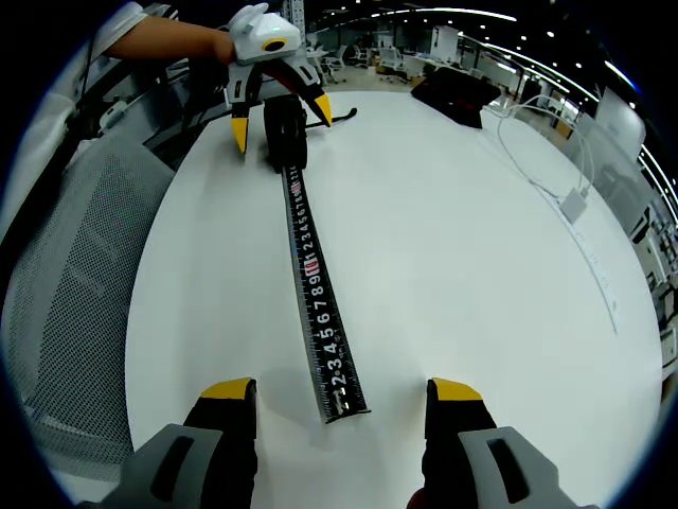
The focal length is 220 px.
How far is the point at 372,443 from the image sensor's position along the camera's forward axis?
10.9 centimetres

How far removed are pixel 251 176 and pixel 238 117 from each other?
8.4 cm

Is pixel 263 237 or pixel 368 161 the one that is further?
pixel 368 161

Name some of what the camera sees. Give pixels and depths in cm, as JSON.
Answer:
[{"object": "blade", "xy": [311, 277], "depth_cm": 15.8}]

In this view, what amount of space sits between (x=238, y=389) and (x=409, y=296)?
5.07 inches

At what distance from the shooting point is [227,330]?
0.480ft

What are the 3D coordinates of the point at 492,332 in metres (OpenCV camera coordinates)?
(0.118, 0.049, 0.144)

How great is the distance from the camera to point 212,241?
19.0 centimetres

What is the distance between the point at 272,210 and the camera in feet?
0.68

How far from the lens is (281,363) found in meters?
0.14

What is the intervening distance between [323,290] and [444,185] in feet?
0.63

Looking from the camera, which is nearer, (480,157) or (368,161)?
(368,161)

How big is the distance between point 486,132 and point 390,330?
50.0 centimetres

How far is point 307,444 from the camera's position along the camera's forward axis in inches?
4.26

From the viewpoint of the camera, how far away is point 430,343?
5.61 inches

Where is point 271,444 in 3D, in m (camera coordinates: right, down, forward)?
(-0.045, 0.112, 0.107)

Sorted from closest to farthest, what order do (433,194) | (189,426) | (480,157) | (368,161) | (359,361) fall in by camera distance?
(189,426) → (359,361) → (433,194) → (368,161) → (480,157)

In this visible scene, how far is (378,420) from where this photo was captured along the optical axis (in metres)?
0.12
